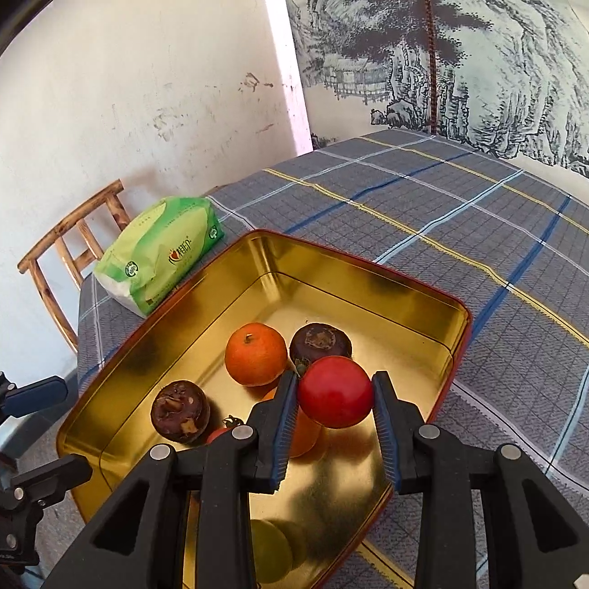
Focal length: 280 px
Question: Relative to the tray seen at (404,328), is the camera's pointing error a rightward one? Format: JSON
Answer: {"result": "no"}

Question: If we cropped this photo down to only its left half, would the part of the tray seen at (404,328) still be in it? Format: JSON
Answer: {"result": "no"}

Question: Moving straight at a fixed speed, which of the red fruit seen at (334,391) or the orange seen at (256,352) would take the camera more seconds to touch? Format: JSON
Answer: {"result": "the orange"}

